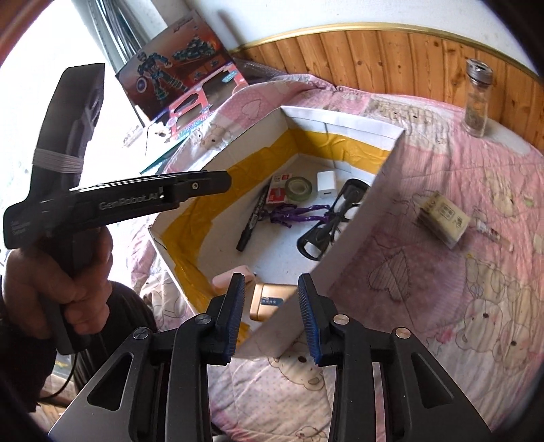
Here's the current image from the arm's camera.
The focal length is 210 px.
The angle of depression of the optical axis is 50 deg.
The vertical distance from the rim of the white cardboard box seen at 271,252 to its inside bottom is 11.5 cm.
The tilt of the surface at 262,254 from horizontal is 2 deg.
